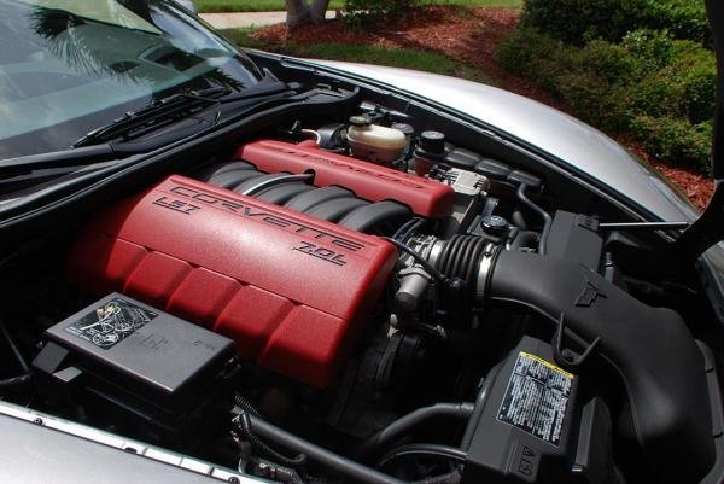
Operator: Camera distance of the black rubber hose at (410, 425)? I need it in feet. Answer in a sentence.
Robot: The camera's distance to the black rubber hose at (410, 425) comes out to 4.3 ft.
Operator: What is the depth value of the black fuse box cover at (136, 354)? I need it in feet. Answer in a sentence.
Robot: In this image, the depth of the black fuse box cover at (136, 354) is roughly 4.0 ft.
